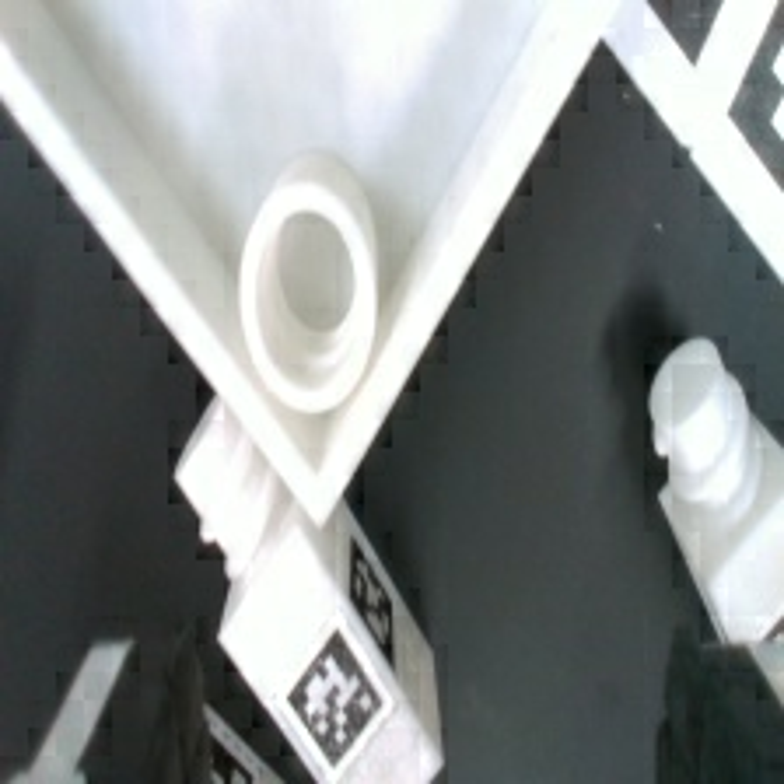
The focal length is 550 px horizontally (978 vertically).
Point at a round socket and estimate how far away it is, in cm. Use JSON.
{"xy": [306, 281], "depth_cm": 16.3}
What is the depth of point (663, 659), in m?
0.198
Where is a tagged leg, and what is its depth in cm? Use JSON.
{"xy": [327, 659], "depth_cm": 16.4}
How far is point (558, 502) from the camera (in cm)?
18.4
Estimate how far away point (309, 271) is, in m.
0.162
